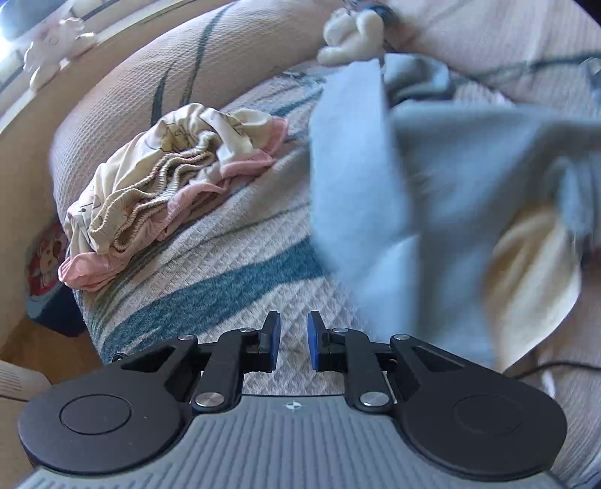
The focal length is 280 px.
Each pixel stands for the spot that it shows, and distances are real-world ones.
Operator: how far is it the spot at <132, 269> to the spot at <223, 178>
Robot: 112 millimeters
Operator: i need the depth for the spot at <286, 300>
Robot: 186 millimeters
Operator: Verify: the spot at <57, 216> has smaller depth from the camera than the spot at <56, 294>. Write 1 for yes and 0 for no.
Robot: 0
